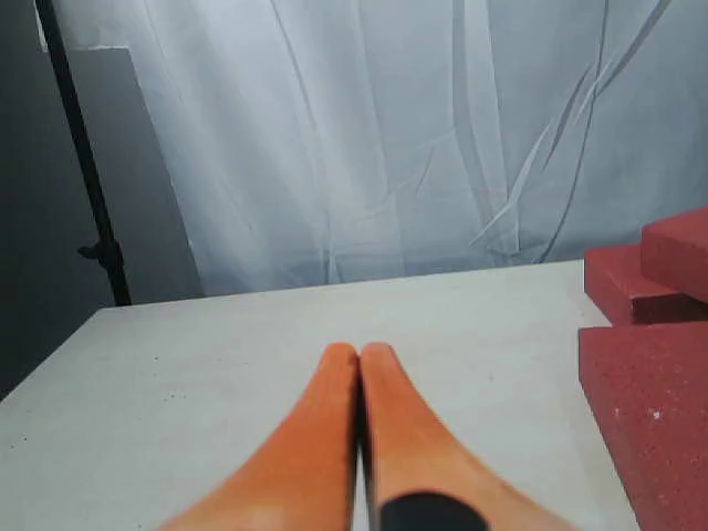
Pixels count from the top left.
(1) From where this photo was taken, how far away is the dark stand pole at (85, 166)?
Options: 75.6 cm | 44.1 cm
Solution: 75.6 cm
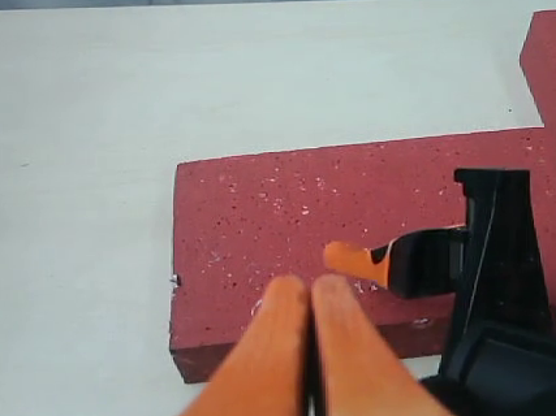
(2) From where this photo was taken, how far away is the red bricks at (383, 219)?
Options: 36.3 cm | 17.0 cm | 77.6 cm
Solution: 36.3 cm
